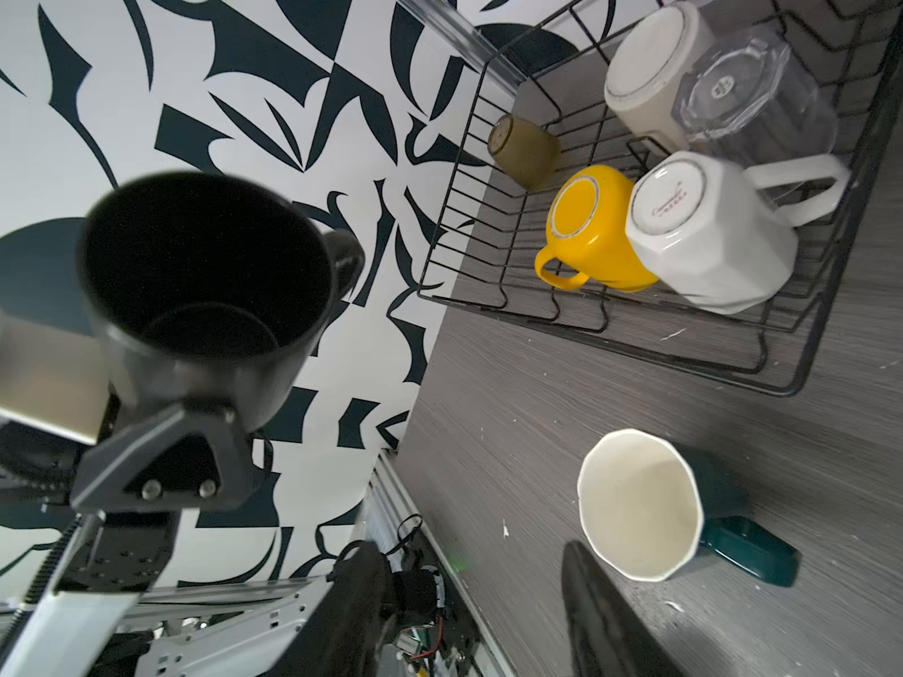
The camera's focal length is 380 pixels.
<question>If the pale mug at pixel <653, 81> were removed, would the number of items to the right of the gripper, from the camera's view, go down?</question>
<answer>Yes.</answer>
<question>With sorted(objs, key=lambda o: o.x), would the pale mug at pixel <653, 81> appear before or after a detection at the image's centre column?</question>
<answer>After.</answer>
<question>Trimming the image upward from its lower edge, which of the pale mug at pixel <653, 81> or the yellow mug at pixel <595, 235> is the first to be trimmed off?</question>
<answer>The yellow mug.</answer>
